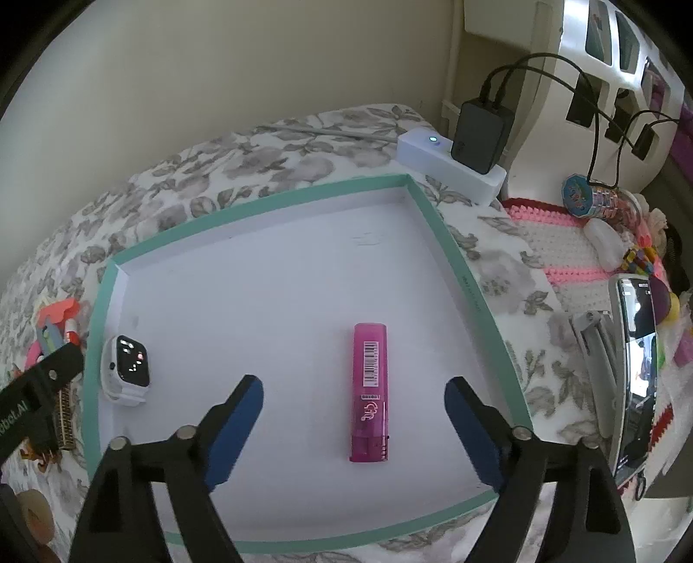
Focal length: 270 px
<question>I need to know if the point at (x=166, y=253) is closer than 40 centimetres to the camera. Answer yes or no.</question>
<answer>yes</answer>
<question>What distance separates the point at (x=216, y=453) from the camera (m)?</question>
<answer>about 0.064 metres</answer>
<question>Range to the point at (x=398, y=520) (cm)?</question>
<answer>about 11.3 centimetres</answer>
